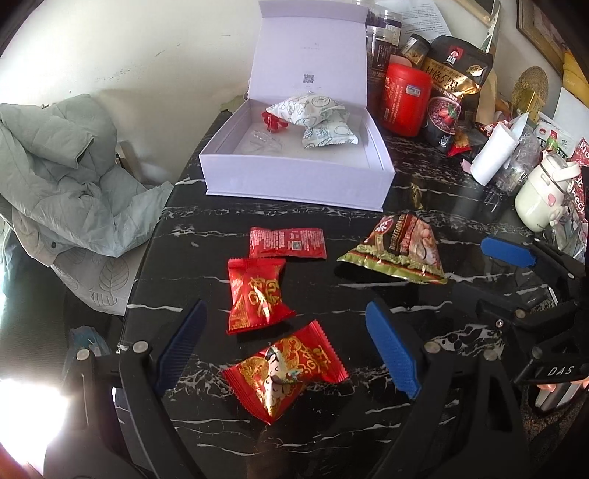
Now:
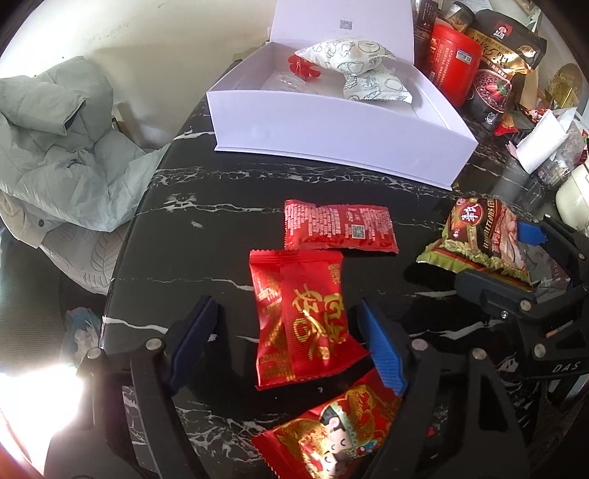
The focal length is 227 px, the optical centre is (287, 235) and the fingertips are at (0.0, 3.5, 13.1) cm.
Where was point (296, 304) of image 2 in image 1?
[250, 284]
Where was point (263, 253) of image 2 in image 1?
[236, 260]
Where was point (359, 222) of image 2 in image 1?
[298, 239]
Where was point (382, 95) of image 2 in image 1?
[333, 141]
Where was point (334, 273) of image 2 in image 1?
[277, 270]
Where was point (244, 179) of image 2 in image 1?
[225, 215]
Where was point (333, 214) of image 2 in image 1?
[280, 235]
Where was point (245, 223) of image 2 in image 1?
[226, 243]
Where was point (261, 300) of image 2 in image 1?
[233, 286]
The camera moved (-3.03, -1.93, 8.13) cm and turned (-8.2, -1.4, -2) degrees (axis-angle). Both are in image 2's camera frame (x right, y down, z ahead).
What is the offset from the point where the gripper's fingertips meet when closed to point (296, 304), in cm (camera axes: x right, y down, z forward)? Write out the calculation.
Match in image 1: (250, 284)
Lens distortion: small
Corrected for the turn = (250, 284) rotated by (8.2, 1.4, 2) degrees = (255, 250)
Disparity in y = 250 - 304 = -54 px
Pixels from centre = 250 - 235 = 15 px
Depth = (focal length · move down - pixels from centre · move ahead) / disparity = (227 · (-1.93) - 15 · 8.13) / (-54) = (-438.11 - 121.95) / (-54) = -560.06 / (-54) = 10.4 cm
Right of the camera = (x - centre x) · depth / focal length = (296 - 287) · 10.4 / 227 = 0.4 cm
Down from the camera = (y - centre y) · depth / focal length = (304 - 235) · 10.4 / 227 = 3.2 cm
From the fingertips = (right, down, depth) - fingertips = (0.4, 3.2, 10.4) - (0.0, 3.5, 13.1) = (0.4, -0.3, -2.7) cm
If I closed now, would that point be between the fingertips? maybe
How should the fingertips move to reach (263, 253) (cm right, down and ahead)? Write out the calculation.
Match in image 1: (236, 260)
Lens distortion: small
Corrected for the turn = (236, 260) rotated by (8.2, 1.4, 2) degrees = (242, 226)
Disparity in y = 226 - 253 = -27 px
Pixels from centre = 226 - 235 = -9 px
Depth = (focal length · move down - pixels from centre · move ahead) / disparity = (227 · (-1.93) - (-9) · 8.13) / (-27) = (-438.11 - (-73.17)) / (-27) = -364.94 / (-27) = 13.5 cm
Right of the camera = (x - centre x) · depth / focal length = (263 - 287) · 13.5 / 227 = -1.4 cm
Down from the camera = (y - centre y) · depth / focal length = (253 - 235) · 13.5 / 227 = 1.1 cm
From the fingertips = (right, down, depth) - fingertips = (-1.4, 1.1, 13.5) - (0.0, 3.5, 13.1) = (-1.4, -2.4, 0.4) cm
If I closed now, would that point be between the fingertips? no
